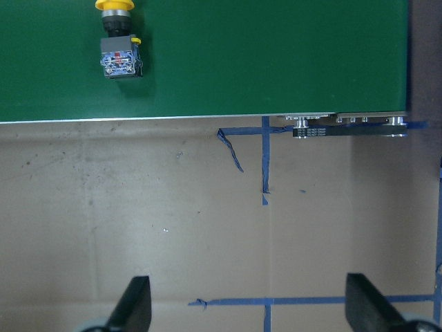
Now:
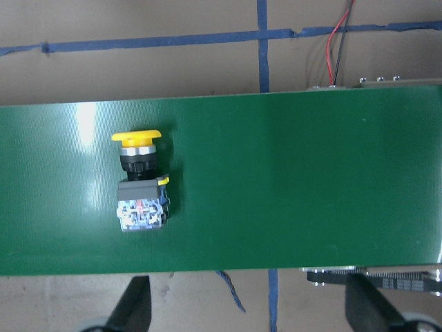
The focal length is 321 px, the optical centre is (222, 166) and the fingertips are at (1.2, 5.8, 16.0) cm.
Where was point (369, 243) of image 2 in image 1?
[329, 92]
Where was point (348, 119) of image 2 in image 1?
out of view
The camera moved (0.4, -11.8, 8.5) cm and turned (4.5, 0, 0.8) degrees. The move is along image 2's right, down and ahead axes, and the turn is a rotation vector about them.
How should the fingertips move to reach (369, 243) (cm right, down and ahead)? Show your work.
In image 1: (329, 92)
Lens distortion: small
Without the rotation = (329, 92) rotated by (-4.5, 0, -0.8) degrees = (327, 117)
Parallax in y = 117 − 243 = -126 px
Pixels from centre = 117 − 166 = -49 px
Depth = (focal length × move down − pixels from centre × move ahead) ÷ parallax = (321 × (-11.8) − (-49) × 8.5) ÷ (-126) = (-3787.8 − (-416.5)) ÷ (-126) = -3371.3 ÷ (-126) = 26.8 cm
Right of the camera = (x − centre x) × depth ÷ focal length = (369 − 222) × 26.8 ÷ 321 = 12.3 cm
Down from the camera = (y − centre y) × depth ÷ focal length = (243 − 166) × 26.8 ÷ 321 = 6.4 cm
Offset = (right, down, depth) − fingertips = (12.3, 6.4, 26.8) − (1.2, 5.8, 16.0) = (11.1, 0.6, 10.8) cm
Between the fingers? no
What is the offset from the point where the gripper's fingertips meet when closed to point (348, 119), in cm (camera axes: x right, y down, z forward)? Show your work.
In image 1: out of view, so can't triangulate
Estimated depth ≈ 27.3 cm
Right of the camera = (x − centre x) × depth ÷ focal length = (348 − 222) × 27.3 ÷ 321 = 10.7 cm
Down from the camera = (y − centre y) × depth ÷ focal length = (119 − 166) × 27.3 ÷ 321 = -4.0 cm
Offset = (right, down, depth) − fingertips = (10.7, -4.0, 27.3) − (1.2, 5.8, 16.0) = (9.5, -9.8, 11.3) cm
Between the fingers? no
